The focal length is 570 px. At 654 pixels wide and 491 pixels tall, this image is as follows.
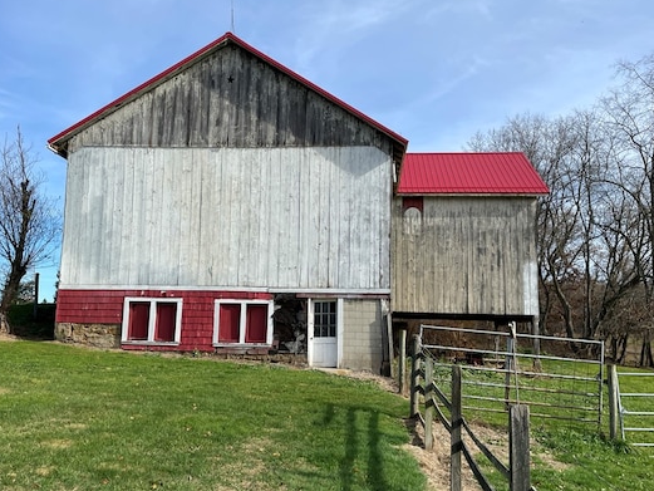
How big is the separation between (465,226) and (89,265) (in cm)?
1246

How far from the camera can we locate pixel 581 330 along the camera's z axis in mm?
39137

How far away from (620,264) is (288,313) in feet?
89.5

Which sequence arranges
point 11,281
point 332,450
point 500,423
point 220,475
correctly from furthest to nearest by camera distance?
1. point 11,281
2. point 500,423
3. point 332,450
4. point 220,475

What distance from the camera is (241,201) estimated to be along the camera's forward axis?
1813 centimetres

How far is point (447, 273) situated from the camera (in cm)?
1938

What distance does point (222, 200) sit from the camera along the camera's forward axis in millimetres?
18174

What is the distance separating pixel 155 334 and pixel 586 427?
12.5m

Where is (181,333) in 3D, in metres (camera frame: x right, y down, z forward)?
(-4.57, 2.76, 17.76)

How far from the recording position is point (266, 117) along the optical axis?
60.1ft

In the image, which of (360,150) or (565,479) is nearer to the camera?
(565,479)

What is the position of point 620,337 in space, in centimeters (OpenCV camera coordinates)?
(1781, 556, 3503)

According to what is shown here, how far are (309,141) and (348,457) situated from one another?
1255 cm

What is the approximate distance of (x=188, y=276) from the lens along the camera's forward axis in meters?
17.9

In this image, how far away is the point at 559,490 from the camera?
7126 millimetres

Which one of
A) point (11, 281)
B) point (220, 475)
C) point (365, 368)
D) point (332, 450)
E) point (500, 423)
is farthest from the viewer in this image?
point (11, 281)

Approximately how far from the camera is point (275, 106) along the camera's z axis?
60.1 feet

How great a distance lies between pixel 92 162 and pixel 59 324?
538cm

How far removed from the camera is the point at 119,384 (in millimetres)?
11464

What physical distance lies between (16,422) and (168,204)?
11054 millimetres

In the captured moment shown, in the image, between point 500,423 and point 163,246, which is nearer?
point 500,423

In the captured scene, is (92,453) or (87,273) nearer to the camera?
(92,453)

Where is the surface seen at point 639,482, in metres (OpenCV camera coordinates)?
(4.39, 3.34, 8.10)
